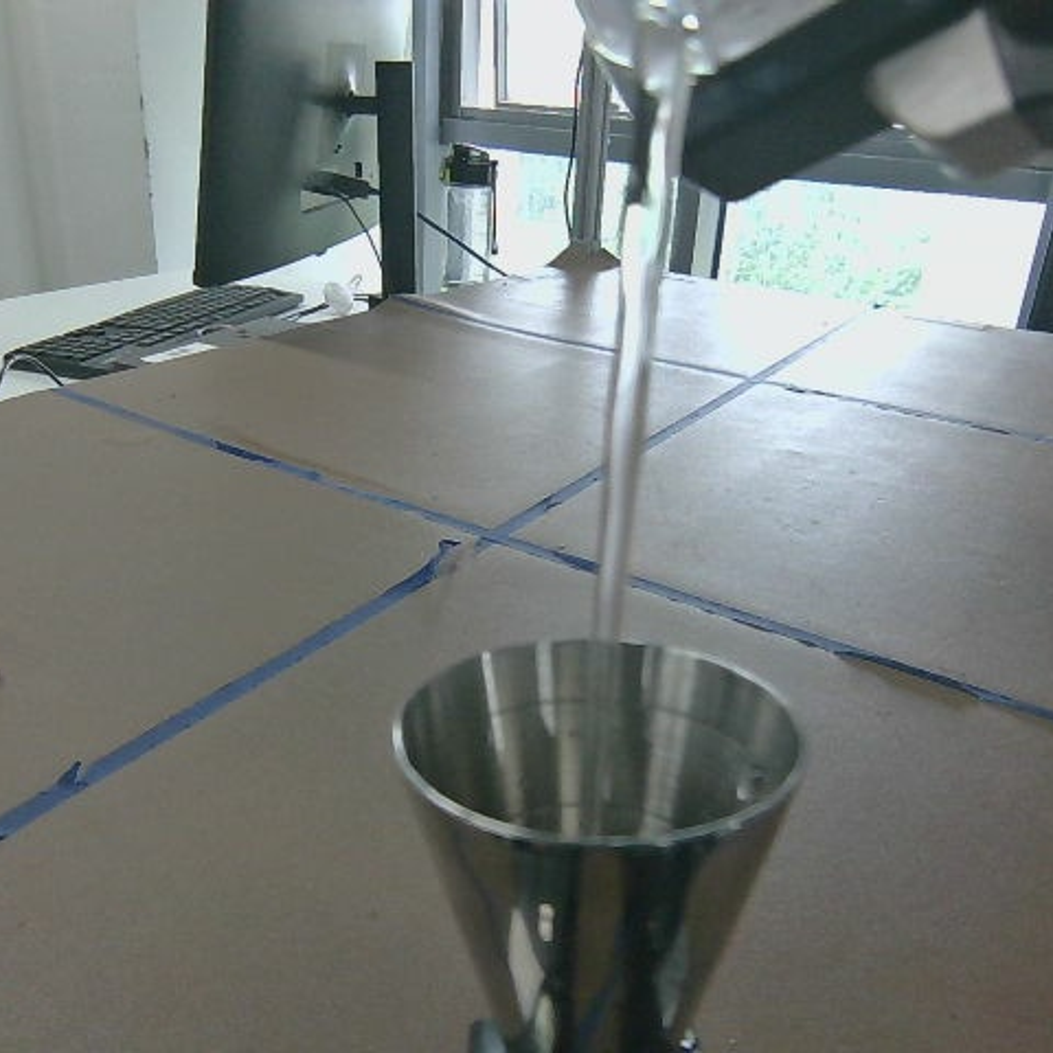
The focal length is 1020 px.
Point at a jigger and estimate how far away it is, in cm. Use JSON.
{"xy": [604, 784], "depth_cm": 14.6}
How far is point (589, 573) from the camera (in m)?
0.529
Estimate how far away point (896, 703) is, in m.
0.433
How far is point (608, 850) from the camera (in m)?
0.116
